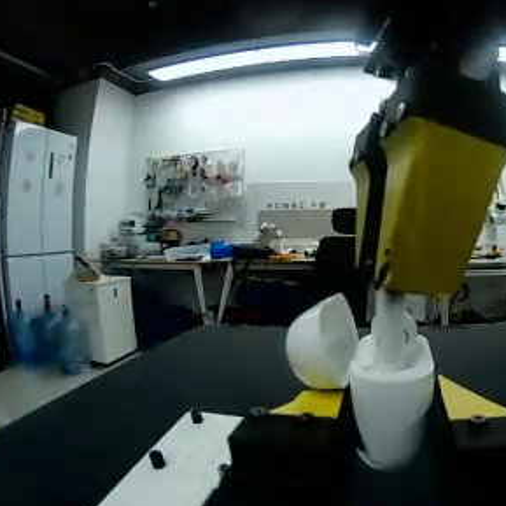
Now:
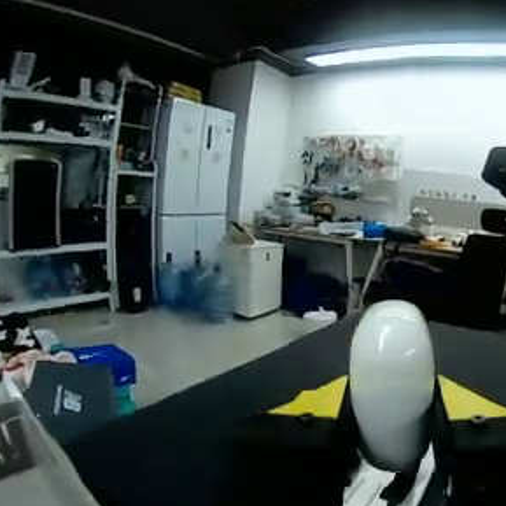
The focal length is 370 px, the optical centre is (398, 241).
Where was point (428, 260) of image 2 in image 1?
[280, 274]
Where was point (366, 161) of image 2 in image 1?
[210, 179]
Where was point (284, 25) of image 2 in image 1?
[131, 36]
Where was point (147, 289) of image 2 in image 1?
[3, 345]
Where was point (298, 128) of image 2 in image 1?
[140, 150]
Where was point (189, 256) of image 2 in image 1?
[39, 301]
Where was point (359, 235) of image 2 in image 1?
[207, 257]
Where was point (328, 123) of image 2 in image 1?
[170, 142]
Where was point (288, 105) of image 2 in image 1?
[130, 126]
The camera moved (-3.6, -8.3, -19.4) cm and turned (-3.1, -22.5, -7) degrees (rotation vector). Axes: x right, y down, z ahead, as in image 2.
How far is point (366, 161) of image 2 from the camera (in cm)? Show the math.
Same point in image 1: (210, 179)
Lens distortion: too large to triangulate
Estimated depth ≈ 361.9 cm
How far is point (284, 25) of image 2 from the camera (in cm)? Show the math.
Same point in image 1: (131, 36)
Lens distortion: too large to triangulate
Estimated depth ≈ 353.8 cm
